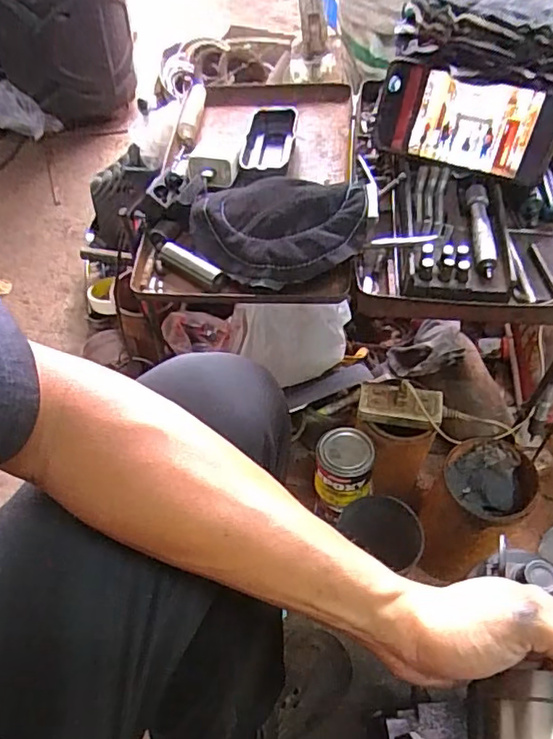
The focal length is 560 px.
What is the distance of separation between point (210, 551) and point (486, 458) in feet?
1.389

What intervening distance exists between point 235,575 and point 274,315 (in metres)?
0.486

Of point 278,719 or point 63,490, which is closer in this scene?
point 63,490

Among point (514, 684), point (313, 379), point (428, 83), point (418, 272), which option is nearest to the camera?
point (514, 684)

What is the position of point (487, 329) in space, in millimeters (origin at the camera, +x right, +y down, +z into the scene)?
(356, -55, 971)

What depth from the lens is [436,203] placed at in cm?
56.3

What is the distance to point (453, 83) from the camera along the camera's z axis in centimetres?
55.7

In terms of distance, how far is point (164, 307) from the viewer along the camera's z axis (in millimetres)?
781

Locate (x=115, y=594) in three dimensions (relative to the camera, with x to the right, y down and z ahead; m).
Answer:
(-0.106, 0.149, 0.348)

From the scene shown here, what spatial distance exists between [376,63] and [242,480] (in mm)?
798

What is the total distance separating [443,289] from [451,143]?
0.159 m

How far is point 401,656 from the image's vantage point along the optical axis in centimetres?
28.7

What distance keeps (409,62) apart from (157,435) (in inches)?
17.99

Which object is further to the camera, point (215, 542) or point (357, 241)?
point (357, 241)

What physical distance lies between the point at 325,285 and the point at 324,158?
0.704ft

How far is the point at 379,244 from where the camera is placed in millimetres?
529

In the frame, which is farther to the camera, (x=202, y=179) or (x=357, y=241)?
(x=202, y=179)

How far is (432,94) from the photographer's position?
565 millimetres

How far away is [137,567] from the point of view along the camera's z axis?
35.3 cm

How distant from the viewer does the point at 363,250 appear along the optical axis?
53.3 cm

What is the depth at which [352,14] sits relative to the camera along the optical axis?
90.2 cm

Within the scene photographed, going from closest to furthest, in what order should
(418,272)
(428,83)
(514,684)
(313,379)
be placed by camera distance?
1. (514,684)
2. (418,272)
3. (428,83)
4. (313,379)

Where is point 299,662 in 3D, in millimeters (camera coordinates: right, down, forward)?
(26, 337, 594)
